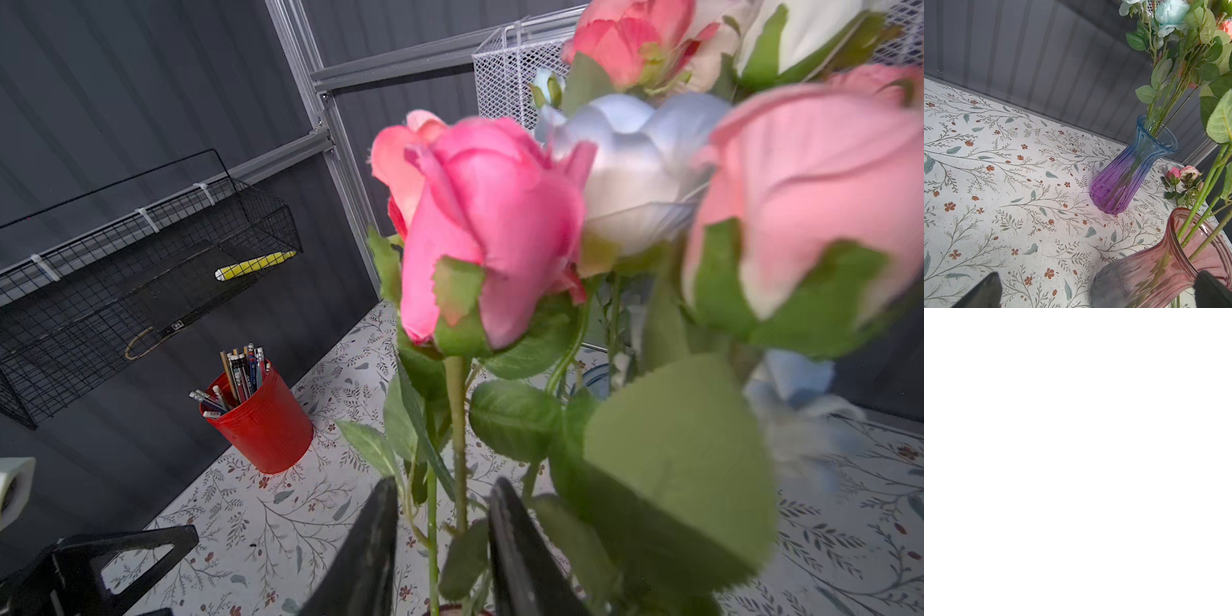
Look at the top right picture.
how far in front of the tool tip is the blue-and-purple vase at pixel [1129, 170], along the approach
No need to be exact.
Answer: 0.31 meters
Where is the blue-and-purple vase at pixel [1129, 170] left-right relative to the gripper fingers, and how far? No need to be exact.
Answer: right by 0.07 meters
